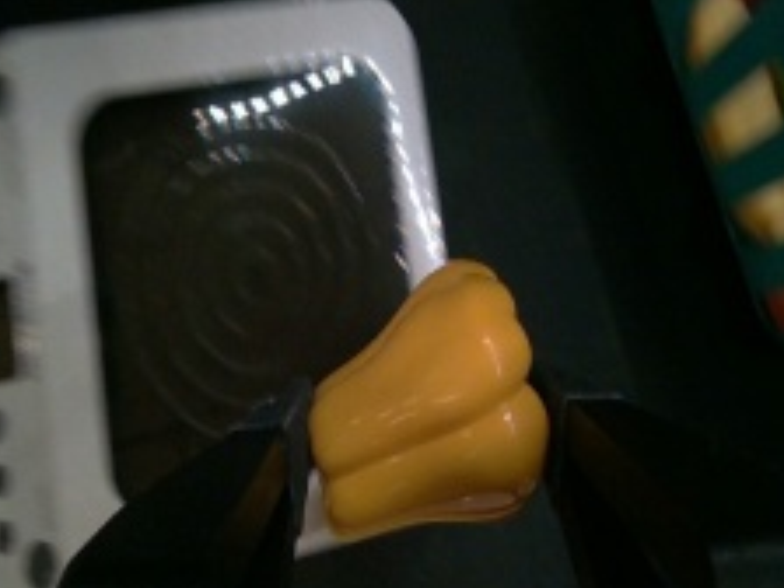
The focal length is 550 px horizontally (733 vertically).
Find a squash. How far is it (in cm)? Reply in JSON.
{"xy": [432, 404], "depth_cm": 11.6}
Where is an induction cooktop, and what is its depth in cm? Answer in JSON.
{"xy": [155, 253], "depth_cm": 18.8}
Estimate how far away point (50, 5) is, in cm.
20.7
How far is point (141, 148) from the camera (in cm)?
19.0
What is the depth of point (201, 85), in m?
0.196
